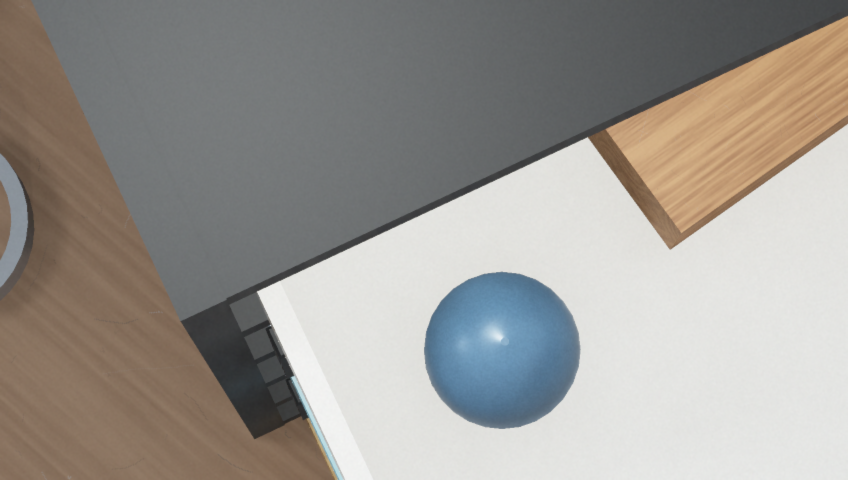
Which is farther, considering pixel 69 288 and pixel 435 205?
pixel 69 288

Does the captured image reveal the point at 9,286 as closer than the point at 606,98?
No

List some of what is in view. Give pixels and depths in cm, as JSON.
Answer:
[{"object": "ball", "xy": [502, 350], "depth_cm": 91.4}]

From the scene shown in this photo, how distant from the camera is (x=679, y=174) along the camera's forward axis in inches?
36.84

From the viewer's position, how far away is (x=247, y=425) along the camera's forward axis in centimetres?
126.2

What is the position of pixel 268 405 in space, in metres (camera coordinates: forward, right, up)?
(1.223, -0.067, -0.071)

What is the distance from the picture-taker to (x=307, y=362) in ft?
2.982

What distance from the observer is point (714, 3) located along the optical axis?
896 millimetres

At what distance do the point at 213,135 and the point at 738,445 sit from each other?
213mm

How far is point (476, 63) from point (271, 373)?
28.7cm

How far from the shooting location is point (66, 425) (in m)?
1.336

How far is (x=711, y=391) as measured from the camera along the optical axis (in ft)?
3.164

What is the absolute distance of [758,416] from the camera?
3.161 ft

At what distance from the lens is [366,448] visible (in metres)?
0.961

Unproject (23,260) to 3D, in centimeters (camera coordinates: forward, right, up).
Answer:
(133.5, -18.8, -1.0)

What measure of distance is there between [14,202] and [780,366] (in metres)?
0.482

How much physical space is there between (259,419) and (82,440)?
11.5 centimetres
